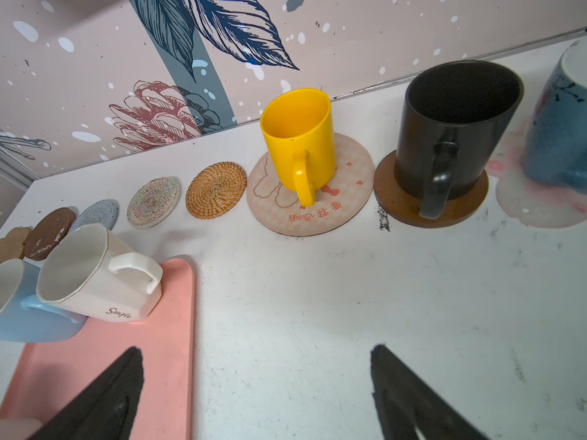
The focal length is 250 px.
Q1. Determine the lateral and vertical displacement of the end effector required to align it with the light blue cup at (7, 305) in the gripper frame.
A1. left by 26.4 centimetres, down by 11.1 centimetres

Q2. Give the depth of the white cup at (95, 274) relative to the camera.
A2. 23.4 centimetres

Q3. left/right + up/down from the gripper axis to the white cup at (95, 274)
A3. left by 15.0 centimetres, down by 6.4 centimetres

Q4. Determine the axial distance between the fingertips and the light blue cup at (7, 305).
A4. 13.7 centimetres

